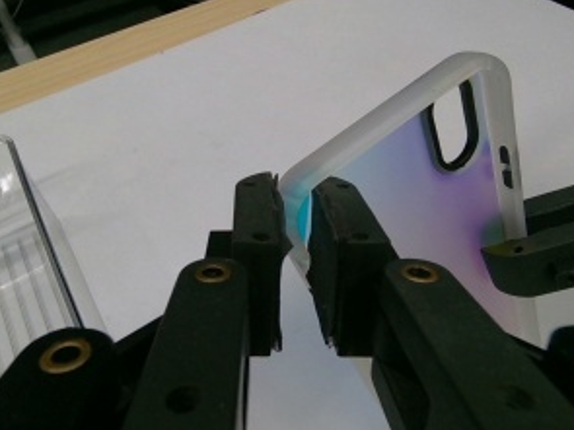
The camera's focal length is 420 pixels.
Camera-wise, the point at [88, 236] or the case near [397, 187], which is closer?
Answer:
the case near [397, 187]
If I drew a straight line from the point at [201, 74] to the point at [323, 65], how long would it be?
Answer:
0.115 meters
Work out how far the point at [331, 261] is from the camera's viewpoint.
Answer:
0.085 meters
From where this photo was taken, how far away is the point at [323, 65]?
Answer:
0.398 meters
